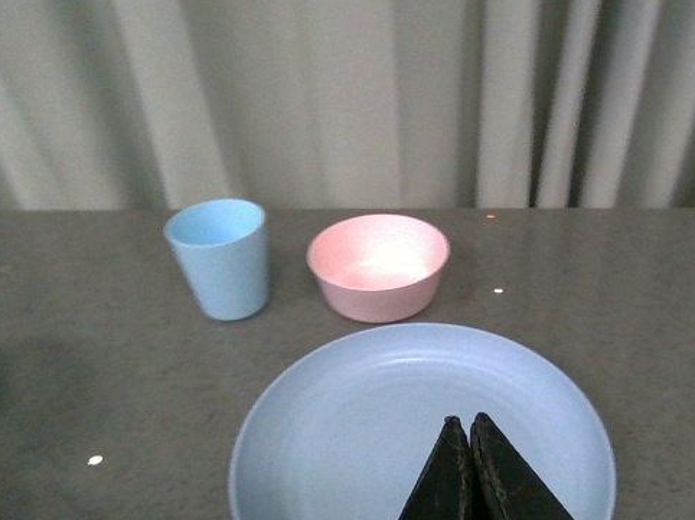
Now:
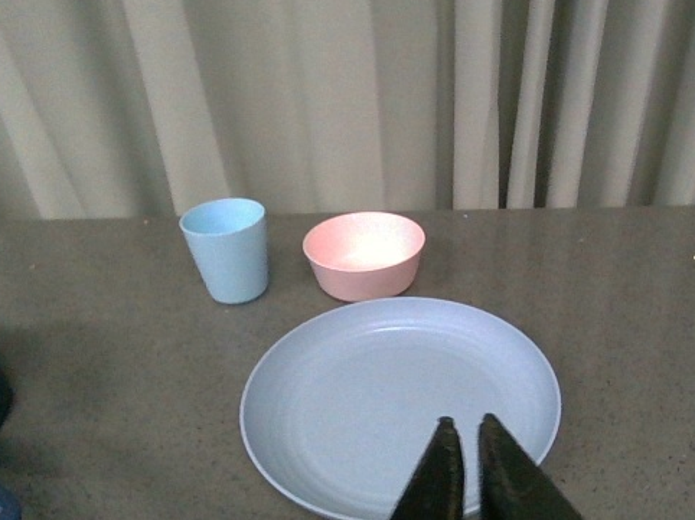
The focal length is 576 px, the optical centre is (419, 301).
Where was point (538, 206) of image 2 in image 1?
[573, 205]
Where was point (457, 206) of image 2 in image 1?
[482, 203]
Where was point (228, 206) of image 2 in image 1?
[223, 210]
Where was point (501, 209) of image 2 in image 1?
[530, 208]
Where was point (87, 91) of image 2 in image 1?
[67, 69]
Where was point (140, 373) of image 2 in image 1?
[119, 407]
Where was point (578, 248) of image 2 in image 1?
[619, 258]
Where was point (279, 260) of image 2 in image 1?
[282, 266]
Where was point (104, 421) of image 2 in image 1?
[74, 469]
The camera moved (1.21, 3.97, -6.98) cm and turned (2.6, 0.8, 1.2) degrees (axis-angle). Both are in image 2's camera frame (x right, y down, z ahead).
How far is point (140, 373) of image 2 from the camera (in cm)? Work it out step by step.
In image 1: (119, 407)
Lens distortion: small
Corrected for the turn = (119, 407) rotated by (-2.6, -0.8, -1.2) degrees = (108, 442)
Parallax in y = 442 - 373 = 69 px
Pixels from centre = 442 - 301 = 141 px
Depth = (focal length * move down - pixels from centre * move ahead) / parallax = (576 * 3.97 - 141 * (-6.98)) / 69 = (2286.72 - (-984.18)) / 69 = 3270.9 / 69 = 47.4 cm
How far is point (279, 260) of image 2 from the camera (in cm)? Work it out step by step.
In image 1: (282, 266)
Lens distortion: small
Corrected for the turn = (282, 266) rotated by (-2.6, -0.8, -1.2) degrees = (273, 295)
Parallax in y = 295 - 260 = 35 px
Pixels from centre = 295 - 301 = -6 px
Depth = (focal length * move down - pixels from centre * move ahead) / parallax = (576 * 3.97 - (-6) * (-6.98)) / 35 = (2286.72 - 41.88) / 35 = 2244.84 / 35 = 64.1 cm
